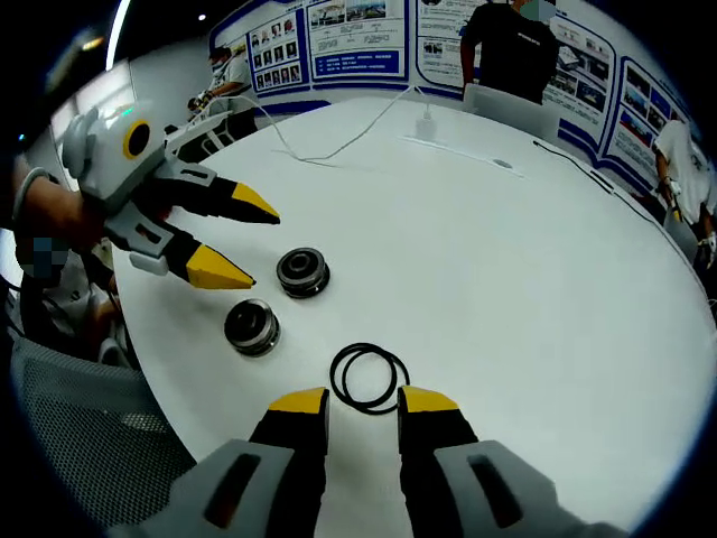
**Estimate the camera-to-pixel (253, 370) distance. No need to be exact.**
Pixel (253, 370) sits about 15cm away.

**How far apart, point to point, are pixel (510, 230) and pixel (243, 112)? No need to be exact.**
My estimate is 237cm.

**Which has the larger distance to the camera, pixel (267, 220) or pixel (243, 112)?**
Pixel (243, 112), it's more distant.

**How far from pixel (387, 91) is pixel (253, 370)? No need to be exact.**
246cm or so.

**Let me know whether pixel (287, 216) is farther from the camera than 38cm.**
nope

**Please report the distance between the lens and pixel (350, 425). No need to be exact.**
Pixel (350, 425) sits about 13cm away.

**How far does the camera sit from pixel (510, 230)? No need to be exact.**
Estimated at 24cm.

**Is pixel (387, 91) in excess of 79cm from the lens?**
yep

